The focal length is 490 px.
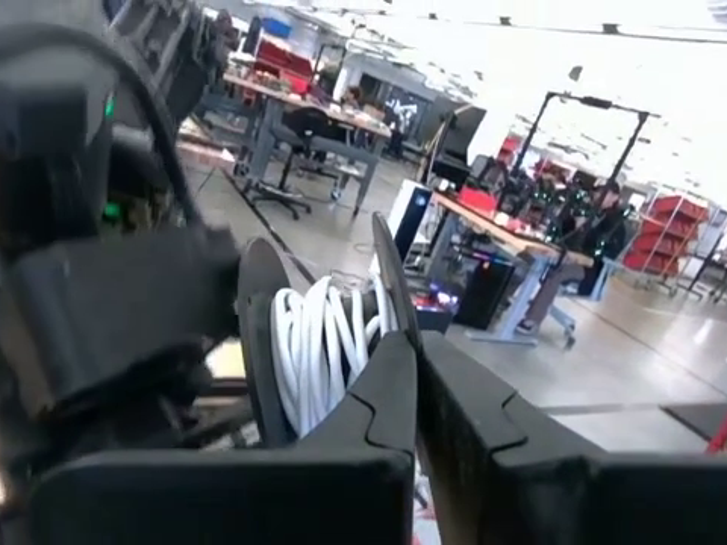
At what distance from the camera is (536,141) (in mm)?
4513

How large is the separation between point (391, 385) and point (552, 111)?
493.6 cm

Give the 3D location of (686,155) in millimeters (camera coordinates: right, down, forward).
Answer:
(3212, -1166, 4754)

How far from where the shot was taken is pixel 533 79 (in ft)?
16.479

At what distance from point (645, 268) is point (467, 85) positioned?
2.767m

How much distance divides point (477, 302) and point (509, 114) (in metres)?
2.083

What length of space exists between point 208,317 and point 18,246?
2.45 inches

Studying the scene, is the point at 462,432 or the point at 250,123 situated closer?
the point at 462,432

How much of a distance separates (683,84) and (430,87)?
246.1 cm

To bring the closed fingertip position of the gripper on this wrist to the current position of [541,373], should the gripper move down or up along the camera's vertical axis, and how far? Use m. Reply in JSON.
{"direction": "down", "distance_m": 0.675}

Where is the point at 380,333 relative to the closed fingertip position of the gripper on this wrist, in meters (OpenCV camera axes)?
(-0.007, -0.003, 0.009)

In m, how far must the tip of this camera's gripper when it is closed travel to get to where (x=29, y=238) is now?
0.121

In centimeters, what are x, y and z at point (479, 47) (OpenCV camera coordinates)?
(124.3, -241.1, 516.1)

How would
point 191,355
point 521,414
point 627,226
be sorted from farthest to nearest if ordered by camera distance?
1. point 627,226
2. point 191,355
3. point 521,414

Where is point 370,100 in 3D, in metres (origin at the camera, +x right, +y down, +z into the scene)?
(0.078, -1.926, 5.423)

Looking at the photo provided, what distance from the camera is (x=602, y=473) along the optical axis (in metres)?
0.036

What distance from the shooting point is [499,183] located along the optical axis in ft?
13.838

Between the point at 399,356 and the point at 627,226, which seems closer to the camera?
the point at 399,356

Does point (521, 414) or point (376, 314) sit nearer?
point (521, 414)

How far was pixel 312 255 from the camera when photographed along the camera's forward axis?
13.524 ft

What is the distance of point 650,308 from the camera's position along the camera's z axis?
5380 mm

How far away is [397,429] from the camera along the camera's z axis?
2.44 inches

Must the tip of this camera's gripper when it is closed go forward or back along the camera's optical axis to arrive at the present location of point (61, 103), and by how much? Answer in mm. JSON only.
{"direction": "forward", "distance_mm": 27}

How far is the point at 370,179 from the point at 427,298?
10.065 feet

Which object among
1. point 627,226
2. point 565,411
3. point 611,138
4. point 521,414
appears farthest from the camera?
point 611,138

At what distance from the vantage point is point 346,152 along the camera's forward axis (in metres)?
5.338

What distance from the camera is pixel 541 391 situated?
3.078 meters
